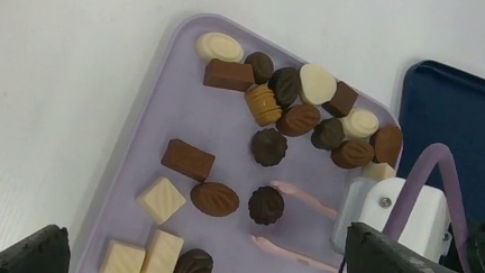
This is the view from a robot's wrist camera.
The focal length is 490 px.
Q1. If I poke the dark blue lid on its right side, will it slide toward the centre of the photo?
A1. yes

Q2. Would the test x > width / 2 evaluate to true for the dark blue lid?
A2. yes

